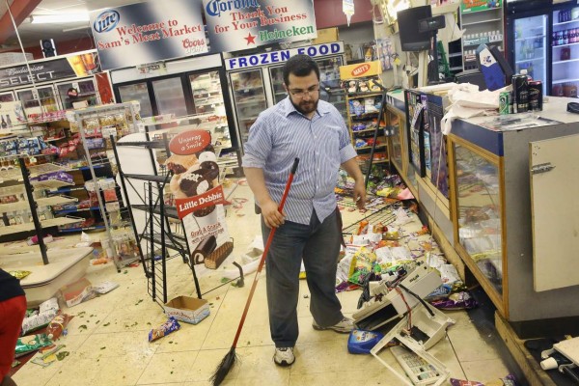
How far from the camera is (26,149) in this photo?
553cm

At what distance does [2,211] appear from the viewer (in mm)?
4727

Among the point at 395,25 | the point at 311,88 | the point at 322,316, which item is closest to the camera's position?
the point at 311,88

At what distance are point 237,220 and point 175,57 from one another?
9.51 feet

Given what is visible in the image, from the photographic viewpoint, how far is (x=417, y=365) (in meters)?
2.51

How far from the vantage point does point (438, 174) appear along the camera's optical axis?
3430 mm

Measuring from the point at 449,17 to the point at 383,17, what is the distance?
201 centimetres

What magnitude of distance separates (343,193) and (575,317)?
13.9 feet

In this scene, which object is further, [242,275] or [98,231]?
[98,231]

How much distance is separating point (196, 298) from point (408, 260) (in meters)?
1.88

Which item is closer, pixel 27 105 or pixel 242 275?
pixel 242 275

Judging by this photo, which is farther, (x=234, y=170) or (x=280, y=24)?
(x=234, y=170)

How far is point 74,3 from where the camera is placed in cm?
731

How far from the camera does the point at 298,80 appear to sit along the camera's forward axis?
234cm

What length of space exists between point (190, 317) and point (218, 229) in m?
0.81

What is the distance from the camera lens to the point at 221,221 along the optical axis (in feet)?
12.6

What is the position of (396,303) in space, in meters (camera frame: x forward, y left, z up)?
(2.64, -0.66, -0.69)

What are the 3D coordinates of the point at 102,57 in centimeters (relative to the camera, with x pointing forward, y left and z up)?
(687, 301, 219)

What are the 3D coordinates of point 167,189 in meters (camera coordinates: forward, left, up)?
(4.16, 1.19, 0.03)

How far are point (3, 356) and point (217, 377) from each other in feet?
3.79

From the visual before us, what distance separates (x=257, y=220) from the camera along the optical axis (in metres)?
5.86

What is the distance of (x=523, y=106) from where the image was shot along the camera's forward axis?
7.68 ft

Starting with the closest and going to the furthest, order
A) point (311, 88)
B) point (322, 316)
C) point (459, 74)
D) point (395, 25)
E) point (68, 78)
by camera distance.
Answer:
point (311, 88) → point (322, 316) → point (459, 74) → point (395, 25) → point (68, 78)
